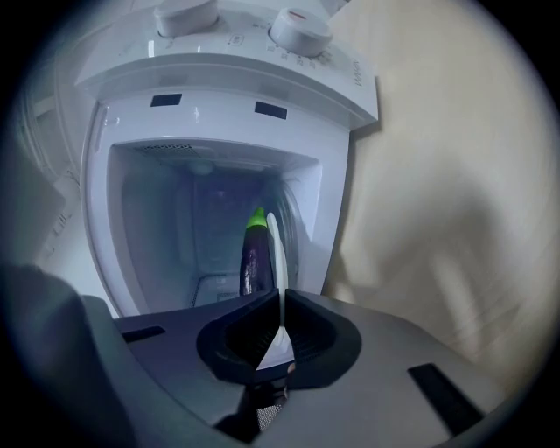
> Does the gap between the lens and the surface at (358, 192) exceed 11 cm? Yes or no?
yes
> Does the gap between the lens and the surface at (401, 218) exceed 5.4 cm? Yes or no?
yes
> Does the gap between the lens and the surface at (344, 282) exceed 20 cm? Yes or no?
no
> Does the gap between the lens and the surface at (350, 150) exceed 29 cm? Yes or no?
no
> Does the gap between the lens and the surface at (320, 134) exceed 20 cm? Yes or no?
no
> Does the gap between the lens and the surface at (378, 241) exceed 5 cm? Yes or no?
yes
